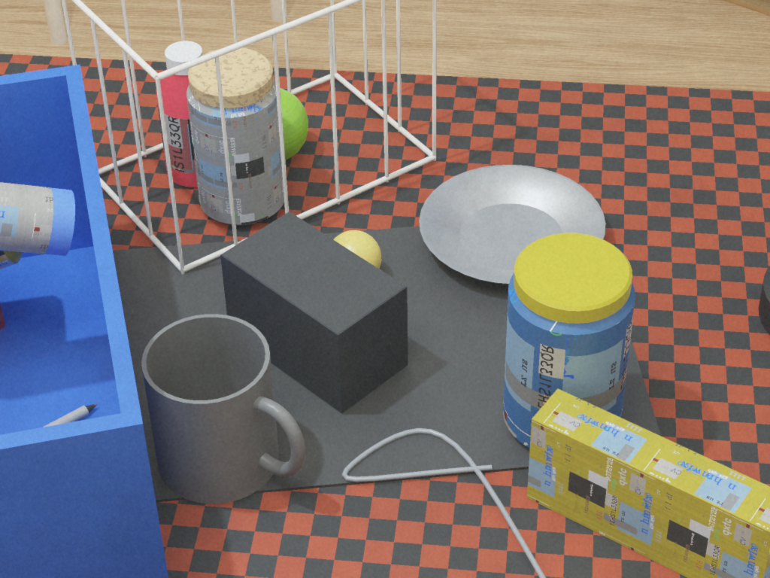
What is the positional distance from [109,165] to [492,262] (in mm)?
346

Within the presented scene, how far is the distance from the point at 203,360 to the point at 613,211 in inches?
15.56

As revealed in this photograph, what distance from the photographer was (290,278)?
119.2 cm

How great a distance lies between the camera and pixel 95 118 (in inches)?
58.27

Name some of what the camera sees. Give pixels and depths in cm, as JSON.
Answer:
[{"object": "box", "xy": [319, 309], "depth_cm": 116.7}, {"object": "jar", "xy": [567, 327], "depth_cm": 108.1}]

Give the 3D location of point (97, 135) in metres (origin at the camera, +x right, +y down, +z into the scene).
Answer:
(-0.254, -0.136, 1.462)

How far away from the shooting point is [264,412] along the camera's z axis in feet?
3.585

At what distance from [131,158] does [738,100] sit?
1.772ft

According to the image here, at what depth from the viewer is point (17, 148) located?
1.266 m

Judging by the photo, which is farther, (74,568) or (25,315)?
(25,315)

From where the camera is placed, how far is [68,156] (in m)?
1.282

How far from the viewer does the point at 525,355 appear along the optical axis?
3.652ft

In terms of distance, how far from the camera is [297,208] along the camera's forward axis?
138.1 centimetres

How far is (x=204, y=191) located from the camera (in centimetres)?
134.6

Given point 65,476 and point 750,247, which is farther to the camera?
point 750,247

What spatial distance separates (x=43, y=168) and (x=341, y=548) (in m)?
0.394

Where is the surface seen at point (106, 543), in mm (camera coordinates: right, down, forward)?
(-173, 157, 1029)

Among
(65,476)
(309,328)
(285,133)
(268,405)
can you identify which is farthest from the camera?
(285,133)
